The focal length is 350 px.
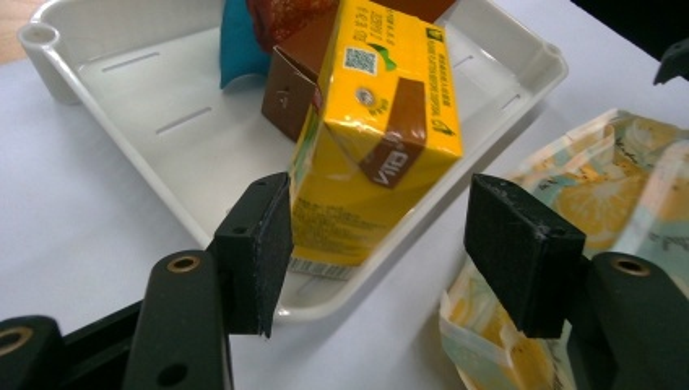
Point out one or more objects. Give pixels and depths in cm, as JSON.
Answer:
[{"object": "cloth bag", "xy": [626, 195], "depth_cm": 14.4}, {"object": "carton", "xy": [374, 129], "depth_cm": 9.3}]

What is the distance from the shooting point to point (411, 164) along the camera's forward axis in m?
0.100

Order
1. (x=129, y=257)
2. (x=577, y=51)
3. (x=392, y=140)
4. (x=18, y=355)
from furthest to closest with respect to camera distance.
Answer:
(x=577, y=51)
(x=129, y=257)
(x=392, y=140)
(x=18, y=355)

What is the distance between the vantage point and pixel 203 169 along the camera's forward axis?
19.3cm

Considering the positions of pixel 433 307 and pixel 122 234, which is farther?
pixel 433 307

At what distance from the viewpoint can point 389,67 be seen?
10.7 cm

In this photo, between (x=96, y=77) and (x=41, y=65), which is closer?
(x=41, y=65)

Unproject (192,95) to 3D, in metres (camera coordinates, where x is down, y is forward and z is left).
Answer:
(-0.062, 0.216, 0.093)

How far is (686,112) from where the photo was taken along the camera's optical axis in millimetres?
382

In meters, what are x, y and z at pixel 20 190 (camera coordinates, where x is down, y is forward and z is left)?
(-0.002, 0.165, 0.153)

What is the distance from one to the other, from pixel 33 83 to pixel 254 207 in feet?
0.656

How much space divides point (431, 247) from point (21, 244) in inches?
7.98

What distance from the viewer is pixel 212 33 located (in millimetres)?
248

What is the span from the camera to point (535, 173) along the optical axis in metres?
0.194

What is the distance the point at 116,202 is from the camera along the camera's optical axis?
174 millimetres

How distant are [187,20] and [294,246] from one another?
0.183 metres

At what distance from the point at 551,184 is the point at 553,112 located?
0.583ft

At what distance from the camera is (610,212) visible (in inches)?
5.76
